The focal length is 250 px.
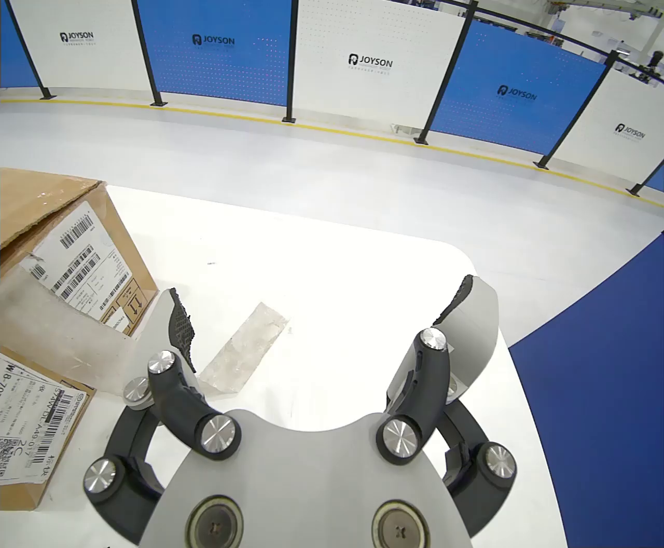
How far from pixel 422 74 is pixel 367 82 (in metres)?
0.504

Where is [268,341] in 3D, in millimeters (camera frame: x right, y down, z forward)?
(-59, 89, 302)

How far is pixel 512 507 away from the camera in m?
0.212

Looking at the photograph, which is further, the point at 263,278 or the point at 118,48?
the point at 118,48

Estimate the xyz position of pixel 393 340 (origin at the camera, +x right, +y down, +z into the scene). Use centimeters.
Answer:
(9.8, 9.5, 32.1)

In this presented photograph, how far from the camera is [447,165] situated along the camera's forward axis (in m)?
2.301

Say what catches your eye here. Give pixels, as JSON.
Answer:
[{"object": "clear strip", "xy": [244, 347]}]

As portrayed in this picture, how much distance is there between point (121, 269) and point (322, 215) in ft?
4.653

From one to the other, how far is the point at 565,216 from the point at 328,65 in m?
2.481

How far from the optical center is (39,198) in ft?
0.612

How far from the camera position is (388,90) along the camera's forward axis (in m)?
2.301

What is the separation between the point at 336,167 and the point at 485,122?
1701 millimetres

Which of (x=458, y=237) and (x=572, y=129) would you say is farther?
(x=572, y=129)

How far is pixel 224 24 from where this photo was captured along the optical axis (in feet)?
6.702

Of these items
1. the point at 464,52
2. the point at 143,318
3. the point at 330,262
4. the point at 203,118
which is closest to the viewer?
the point at 143,318

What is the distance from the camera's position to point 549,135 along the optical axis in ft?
7.629

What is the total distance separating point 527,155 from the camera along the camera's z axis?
8.304 ft

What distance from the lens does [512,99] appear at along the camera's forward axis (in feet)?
7.119
